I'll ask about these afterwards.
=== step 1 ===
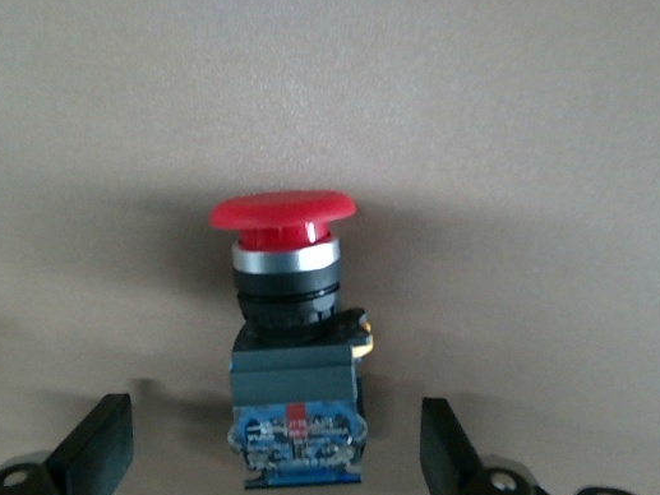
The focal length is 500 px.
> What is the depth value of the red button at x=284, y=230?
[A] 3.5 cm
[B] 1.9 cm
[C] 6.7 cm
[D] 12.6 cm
D
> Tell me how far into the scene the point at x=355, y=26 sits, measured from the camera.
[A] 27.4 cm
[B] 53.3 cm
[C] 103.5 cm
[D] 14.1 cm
D
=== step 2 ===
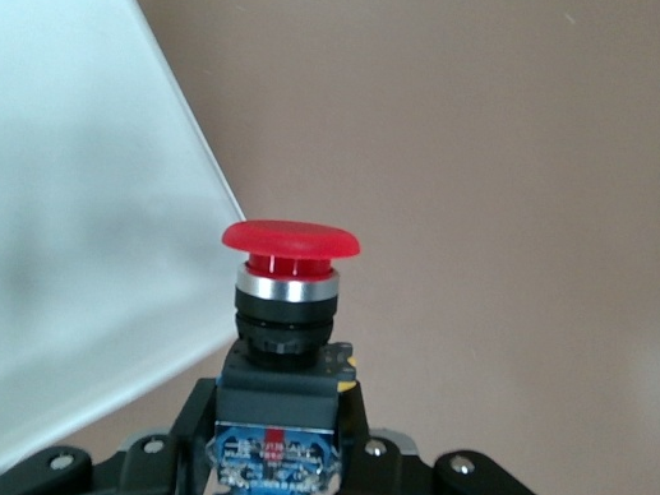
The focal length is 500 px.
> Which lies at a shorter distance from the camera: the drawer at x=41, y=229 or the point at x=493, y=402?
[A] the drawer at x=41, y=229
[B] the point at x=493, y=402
A
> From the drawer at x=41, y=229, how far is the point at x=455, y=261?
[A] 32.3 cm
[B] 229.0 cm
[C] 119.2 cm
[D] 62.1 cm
A
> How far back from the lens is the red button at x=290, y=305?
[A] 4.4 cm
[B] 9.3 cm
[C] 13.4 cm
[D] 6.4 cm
C
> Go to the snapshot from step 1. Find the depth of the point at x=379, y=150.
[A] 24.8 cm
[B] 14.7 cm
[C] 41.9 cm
B
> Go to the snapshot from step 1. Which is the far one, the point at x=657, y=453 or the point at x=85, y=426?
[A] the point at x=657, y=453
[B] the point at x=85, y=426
A
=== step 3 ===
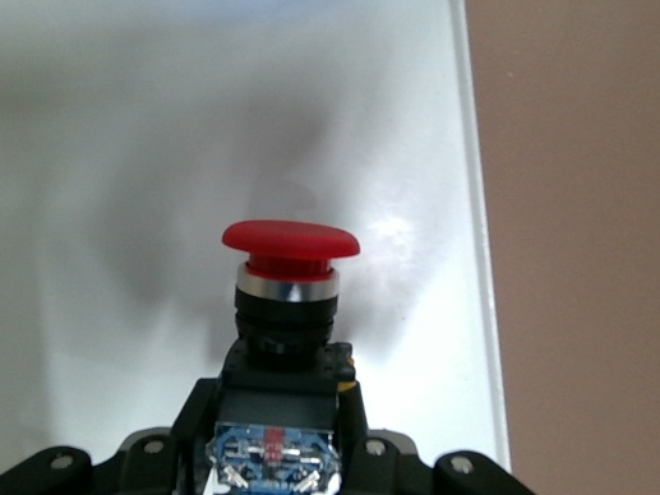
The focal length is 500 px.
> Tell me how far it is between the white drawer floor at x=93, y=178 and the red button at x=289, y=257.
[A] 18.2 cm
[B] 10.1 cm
B
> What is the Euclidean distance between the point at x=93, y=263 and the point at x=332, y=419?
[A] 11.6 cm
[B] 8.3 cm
A
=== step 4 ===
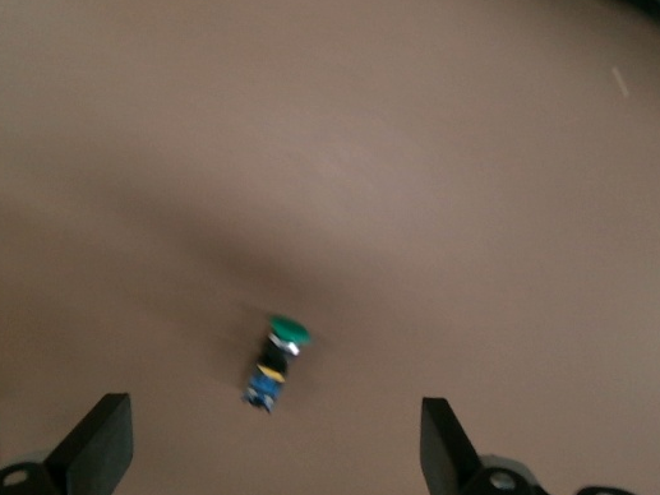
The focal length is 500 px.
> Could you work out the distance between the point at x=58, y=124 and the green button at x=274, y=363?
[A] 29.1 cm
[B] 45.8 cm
A
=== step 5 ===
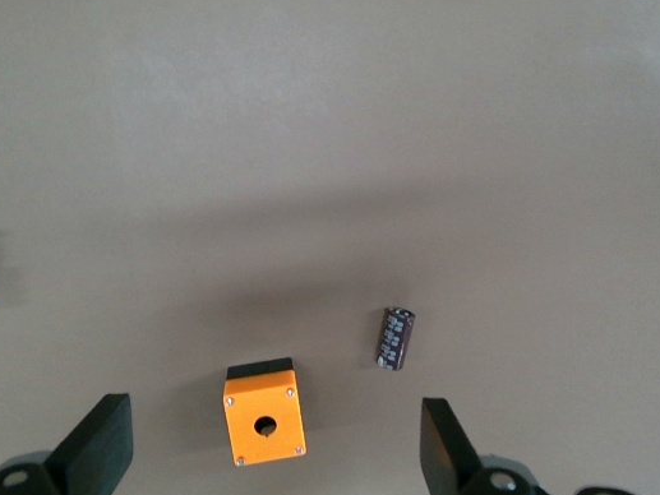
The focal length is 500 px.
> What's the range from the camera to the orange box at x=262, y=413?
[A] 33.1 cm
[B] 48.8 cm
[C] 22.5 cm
B
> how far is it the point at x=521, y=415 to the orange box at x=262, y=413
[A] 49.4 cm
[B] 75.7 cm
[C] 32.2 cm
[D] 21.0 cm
C
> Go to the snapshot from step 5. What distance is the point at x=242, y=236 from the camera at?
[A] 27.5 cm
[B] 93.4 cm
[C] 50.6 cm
C
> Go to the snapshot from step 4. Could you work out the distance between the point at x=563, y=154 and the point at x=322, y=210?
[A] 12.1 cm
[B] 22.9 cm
B
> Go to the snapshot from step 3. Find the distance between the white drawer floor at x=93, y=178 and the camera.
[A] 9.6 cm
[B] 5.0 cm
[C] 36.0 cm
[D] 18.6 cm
D
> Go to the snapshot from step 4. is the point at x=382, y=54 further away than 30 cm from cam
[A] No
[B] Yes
B
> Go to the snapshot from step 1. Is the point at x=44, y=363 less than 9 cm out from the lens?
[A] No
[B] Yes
A
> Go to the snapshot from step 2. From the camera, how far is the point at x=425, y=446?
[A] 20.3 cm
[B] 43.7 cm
B
